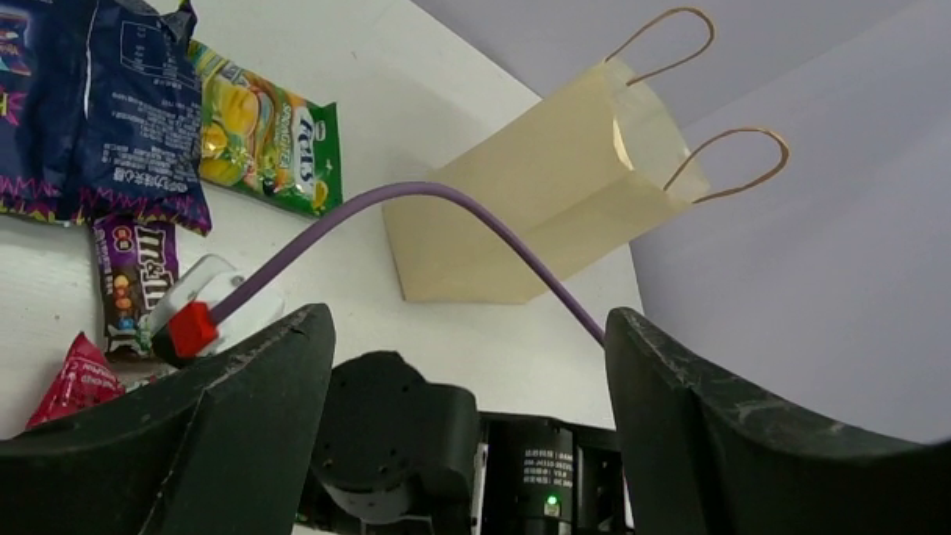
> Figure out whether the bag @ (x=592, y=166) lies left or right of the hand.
Right, that's it.
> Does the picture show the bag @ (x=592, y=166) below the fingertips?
No.
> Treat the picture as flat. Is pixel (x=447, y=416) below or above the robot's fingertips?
In the picture, pixel (x=447, y=416) is below the robot's fingertips.
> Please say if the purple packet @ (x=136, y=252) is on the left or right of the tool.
Pretty sure it's left.
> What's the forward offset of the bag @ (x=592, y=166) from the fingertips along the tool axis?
It's 29.1 centimetres.
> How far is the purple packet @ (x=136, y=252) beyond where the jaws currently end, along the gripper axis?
Still 18.5 centimetres.
